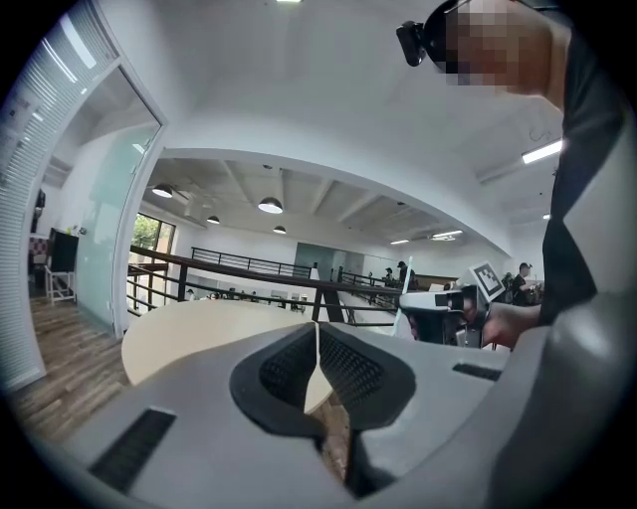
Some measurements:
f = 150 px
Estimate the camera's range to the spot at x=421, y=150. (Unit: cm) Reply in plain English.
From the lens, the spot at x=421, y=150 is about 180.3 cm away.
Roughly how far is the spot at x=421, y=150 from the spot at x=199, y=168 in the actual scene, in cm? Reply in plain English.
The 3D distance between the spot at x=421, y=150 and the spot at x=199, y=168 comes to 566.8 cm.
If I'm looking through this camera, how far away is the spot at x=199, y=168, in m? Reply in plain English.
The estimated depth of the spot at x=199, y=168 from the camera is 3.559 m.
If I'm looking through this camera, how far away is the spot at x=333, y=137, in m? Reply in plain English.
Seen from the camera, the spot at x=333, y=137 lies at a depth of 1.518 m.
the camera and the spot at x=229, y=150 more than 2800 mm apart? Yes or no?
no
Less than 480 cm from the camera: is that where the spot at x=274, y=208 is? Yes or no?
yes
